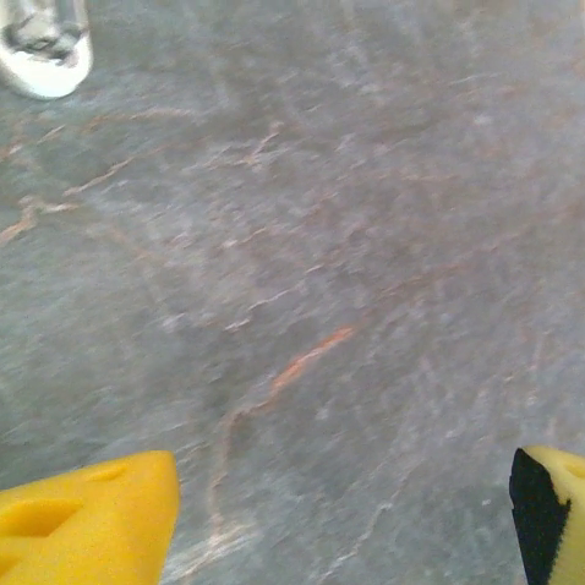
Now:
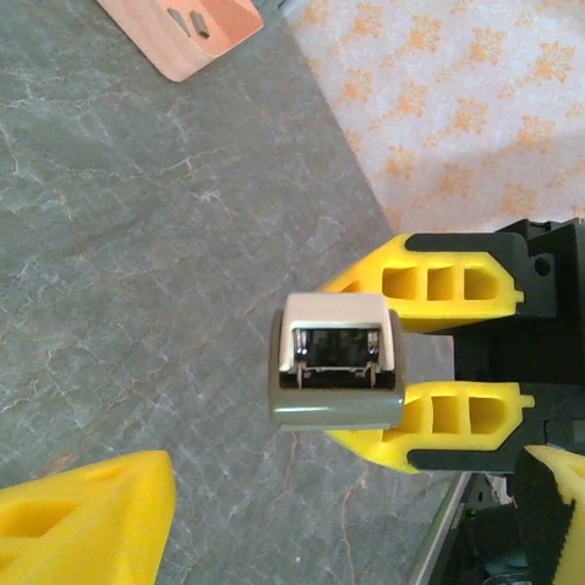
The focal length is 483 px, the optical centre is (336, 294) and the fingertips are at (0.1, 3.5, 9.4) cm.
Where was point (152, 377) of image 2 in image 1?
[413, 283]
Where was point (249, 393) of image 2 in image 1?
[479, 329]
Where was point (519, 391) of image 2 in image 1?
out of view
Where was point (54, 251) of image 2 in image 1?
[366, 134]
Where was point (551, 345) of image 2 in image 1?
out of view
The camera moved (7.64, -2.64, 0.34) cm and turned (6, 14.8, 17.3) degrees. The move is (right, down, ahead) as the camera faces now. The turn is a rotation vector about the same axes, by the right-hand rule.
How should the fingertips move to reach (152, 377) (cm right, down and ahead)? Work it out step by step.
Same point in image 1: (413, 283)
Lens distortion: small
Corrected for the turn = (413, 283) rotated by (-6, -14.8, -17.3) degrees = (290, 330)
Shift in x = 290 − 152 = 138 px
Pixels from centre = 290 − 336 = -46 px
Depth = (focal length × move right − pixels from centre × move ahead) / shift = (483 × 7.64 − (-46) × 0.34) / 138 = (3690.12 − (-15.64)) / 138 = 3705.76 / 138 = 26.9 cm
Right of the camera = (x − centre x) × depth / focal length = (152 − 336) × 26.9 / 483 = -10.2 cm
Down from the camera = (y − centre y) × depth / focal length = (377 − 294) × 26.9 / 483 = 4.6 cm
From the fingertips = (right, down, depth) − fingertips = (-10.2, 4.6, 26.9) − (0.1, 3.5, 9.4) = (-10.3, 1.1, 17.5) cm
Would closing now pinch that exact spot? no
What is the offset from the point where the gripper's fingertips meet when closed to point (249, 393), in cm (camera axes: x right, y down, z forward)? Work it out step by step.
Same point in image 1: (479, 329)
Lens distortion: small
Corrected for the turn = (479, 329) rotated by (-6, -14.8, -17.3) degrees = (364, 353)
Shift in x = 364 − 249 = 115 px
Pixels from centre = 364 − 336 = 28 px
Depth = (focal length × move right − pixels from centre × move ahead) / shift = (483 × 7.64 − 28 × 0.34) / 115 = (3690.12 − 9.52) / 115 = 3680.6 / 115 = 32.0 cm
Right of the camera = (x − centre x) × depth / focal length = (249 − 336) × 32.0 / 483 = -5.8 cm
Down from the camera = (y − centre y) × depth / focal length = (393 − 294) × 32.0 / 483 = 6.6 cm
From the fingertips = (right, down, depth) − fingertips = (-5.8, 6.6, 32.0) − (0.1, 3.5, 9.4) = (-5.9, 3.1, 22.6) cm
Would closing now pinch that exact spot? no
